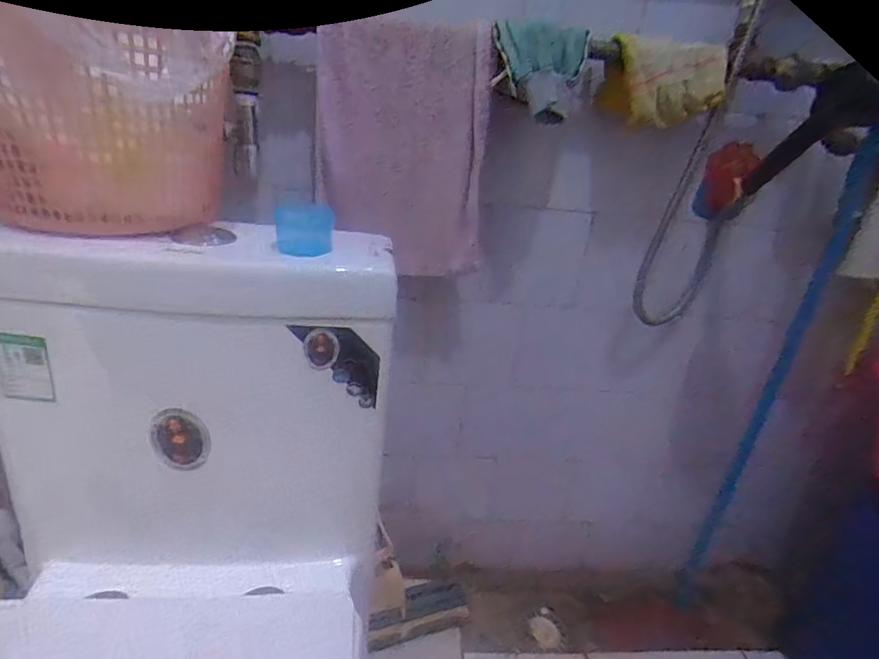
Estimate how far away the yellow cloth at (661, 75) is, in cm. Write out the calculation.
Opposite edges: (598, 88), (725, 87)
True size ≈ 14.8 cm
Apparent size = √((725 − 598)² + (88 − 87)²) = 127 px
Focal length ≈ 510 px
Distance from the camera = focal length × true size ÷ apparent size = 510 × 14.8 ÷ 127 = 59.4 cm
